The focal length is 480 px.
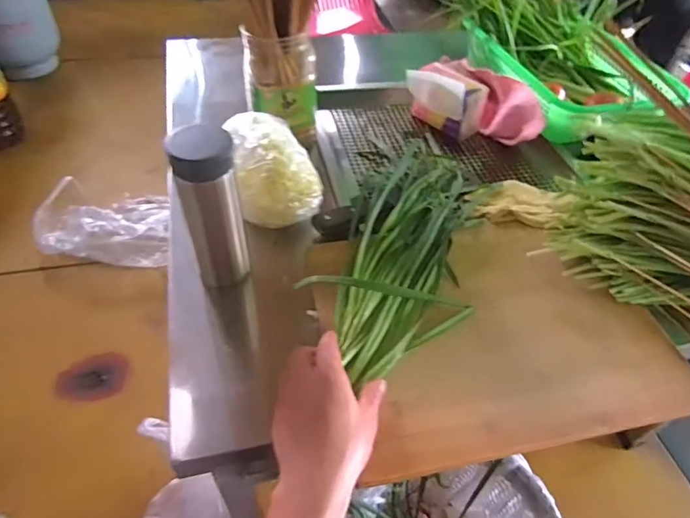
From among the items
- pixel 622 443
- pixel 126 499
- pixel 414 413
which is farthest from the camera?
pixel 126 499

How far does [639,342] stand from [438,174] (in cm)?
33.9

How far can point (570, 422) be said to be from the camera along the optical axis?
0.479 m

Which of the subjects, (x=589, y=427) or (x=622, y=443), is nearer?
(x=589, y=427)

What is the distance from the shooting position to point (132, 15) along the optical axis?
81.06 inches

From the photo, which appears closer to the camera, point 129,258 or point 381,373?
point 381,373

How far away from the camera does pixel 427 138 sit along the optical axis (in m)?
0.874

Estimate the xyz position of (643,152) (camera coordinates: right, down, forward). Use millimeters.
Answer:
(335, -119, 519)

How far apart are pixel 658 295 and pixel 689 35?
1654mm

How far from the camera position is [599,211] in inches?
22.25

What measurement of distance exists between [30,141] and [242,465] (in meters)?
1.590

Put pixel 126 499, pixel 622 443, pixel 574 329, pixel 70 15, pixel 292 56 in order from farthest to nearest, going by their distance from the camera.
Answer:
pixel 70 15, pixel 126 499, pixel 622 443, pixel 292 56, pixel 574 329

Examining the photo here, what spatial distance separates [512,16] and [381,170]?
0.438 m

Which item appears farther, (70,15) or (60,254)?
(70,15)

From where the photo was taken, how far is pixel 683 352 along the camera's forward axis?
1.764 feet

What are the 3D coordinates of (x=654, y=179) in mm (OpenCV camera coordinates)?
(368, -95, 551)

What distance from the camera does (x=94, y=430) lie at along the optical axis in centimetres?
124.5

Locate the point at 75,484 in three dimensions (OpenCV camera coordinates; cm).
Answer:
(-65.2, 54.6, 118.3)

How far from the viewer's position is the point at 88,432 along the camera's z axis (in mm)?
1237

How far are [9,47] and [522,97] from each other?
75.02 inches

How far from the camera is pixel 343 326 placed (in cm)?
53.0

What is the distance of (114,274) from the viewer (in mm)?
1342

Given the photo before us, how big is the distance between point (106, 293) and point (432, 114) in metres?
0.998
